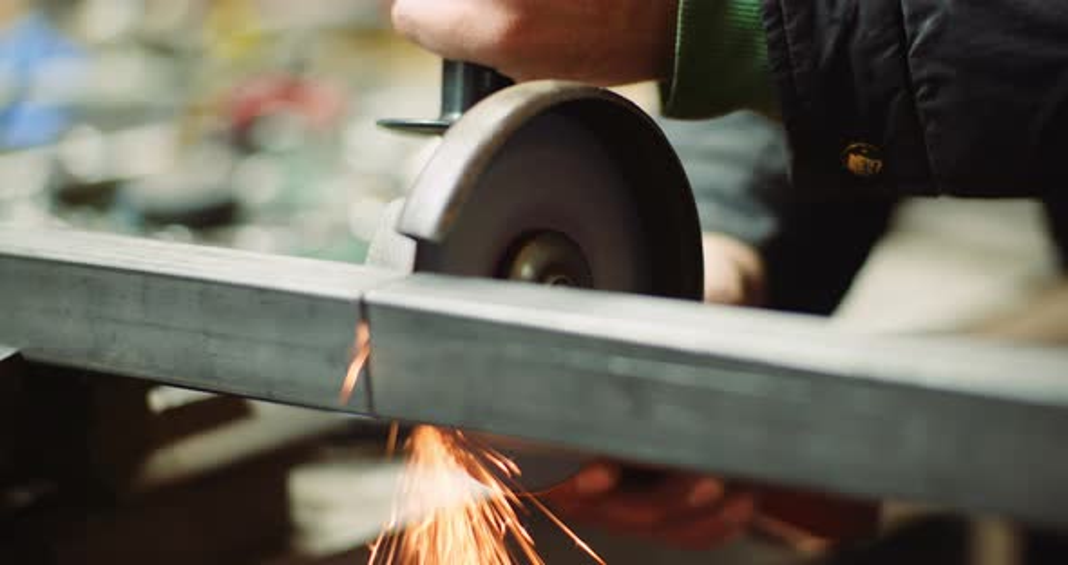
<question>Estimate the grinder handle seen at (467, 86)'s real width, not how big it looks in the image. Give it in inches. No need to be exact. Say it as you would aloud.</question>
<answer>One inch</answer>
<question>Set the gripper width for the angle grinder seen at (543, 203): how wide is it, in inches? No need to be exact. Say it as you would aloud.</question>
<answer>Six inches</answer>
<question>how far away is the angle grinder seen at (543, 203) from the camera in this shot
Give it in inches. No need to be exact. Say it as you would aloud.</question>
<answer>Thirty inches</answer>
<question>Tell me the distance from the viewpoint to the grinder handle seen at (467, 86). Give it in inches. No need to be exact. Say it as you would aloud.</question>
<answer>Thirty-three inches</answer>
